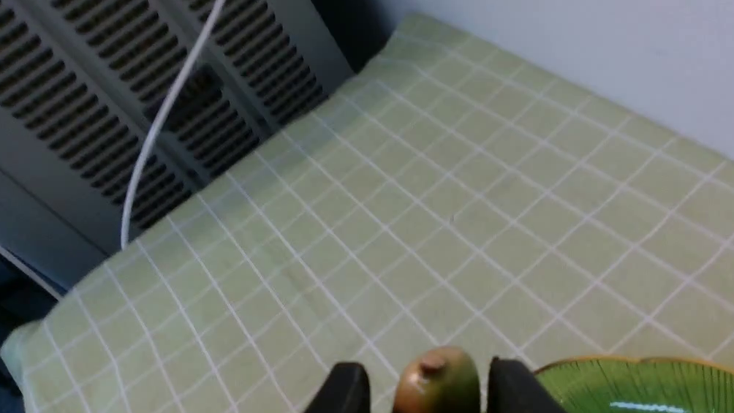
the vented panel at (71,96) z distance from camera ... 753 mm
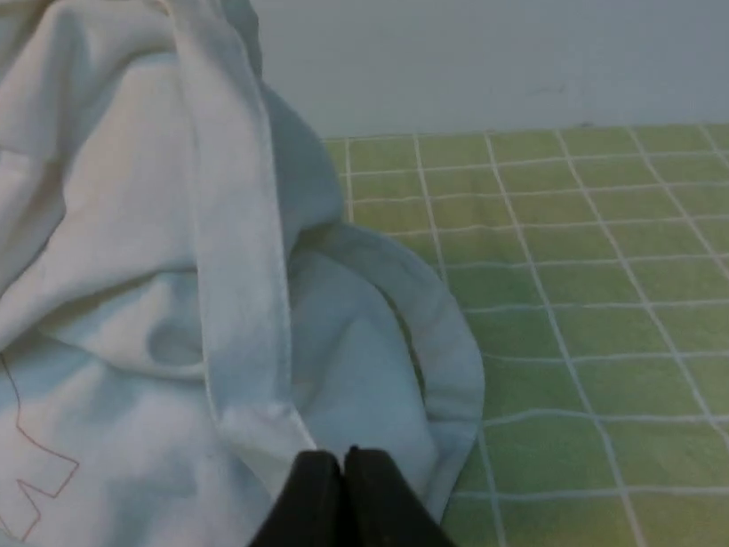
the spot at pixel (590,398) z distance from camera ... 364 mm
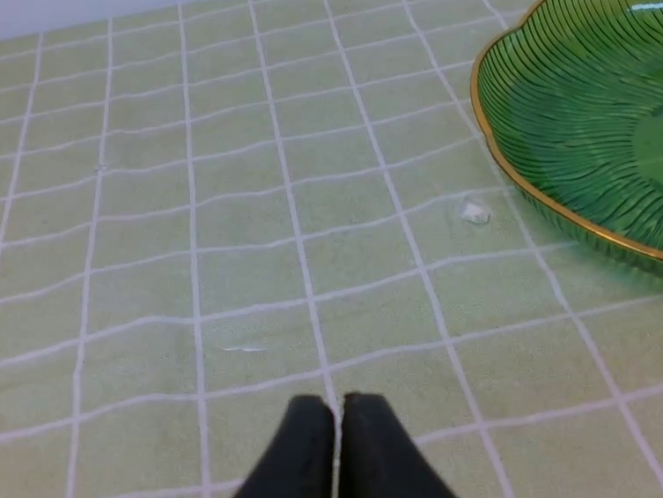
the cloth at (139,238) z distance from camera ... 359 mm
